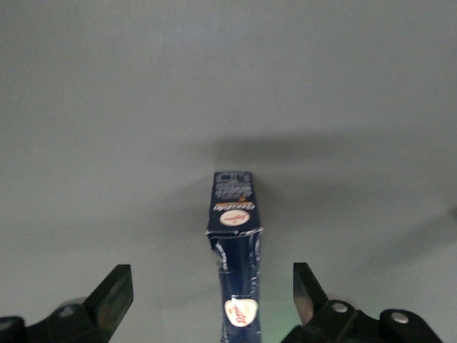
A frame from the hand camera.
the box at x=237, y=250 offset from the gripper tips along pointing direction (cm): 4.5
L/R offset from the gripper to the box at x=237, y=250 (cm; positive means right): 1.8
